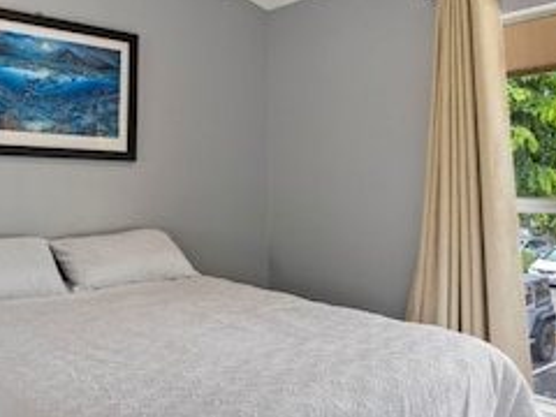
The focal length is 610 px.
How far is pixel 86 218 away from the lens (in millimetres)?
3190

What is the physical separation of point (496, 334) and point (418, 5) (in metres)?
1.65

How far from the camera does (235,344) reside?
1.95 metres

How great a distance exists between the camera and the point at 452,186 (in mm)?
2780

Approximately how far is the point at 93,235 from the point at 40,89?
79 cm

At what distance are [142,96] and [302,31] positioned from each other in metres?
1.08

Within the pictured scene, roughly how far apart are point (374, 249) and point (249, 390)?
194cm

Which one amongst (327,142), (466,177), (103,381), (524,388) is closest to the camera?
(103,381)

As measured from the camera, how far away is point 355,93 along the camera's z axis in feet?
11.2

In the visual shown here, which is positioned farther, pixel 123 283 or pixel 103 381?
pixel 123 283

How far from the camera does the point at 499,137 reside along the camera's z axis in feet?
8.74

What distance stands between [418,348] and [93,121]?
2090 millimetres

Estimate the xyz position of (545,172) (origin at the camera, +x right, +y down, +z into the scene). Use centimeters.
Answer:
(123, -17, 286)

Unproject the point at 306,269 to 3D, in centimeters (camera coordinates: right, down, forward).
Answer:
(17, 37, 375)

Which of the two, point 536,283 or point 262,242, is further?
point 262,242

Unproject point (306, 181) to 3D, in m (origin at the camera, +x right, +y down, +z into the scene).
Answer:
(0.17, -0.17, 3.72)

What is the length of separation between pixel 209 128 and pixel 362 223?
1.09m

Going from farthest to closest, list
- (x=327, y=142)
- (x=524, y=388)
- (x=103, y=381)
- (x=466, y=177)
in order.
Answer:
(x=327, y=142), (x=466, y=177), (x=524, y=388), (x=103, y=381)

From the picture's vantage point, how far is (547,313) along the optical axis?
2893mm

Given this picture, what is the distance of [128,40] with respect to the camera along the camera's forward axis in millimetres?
3269

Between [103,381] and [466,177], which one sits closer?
[103,381]

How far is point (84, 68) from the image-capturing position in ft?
10.2

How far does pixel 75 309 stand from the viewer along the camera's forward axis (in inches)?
95.2
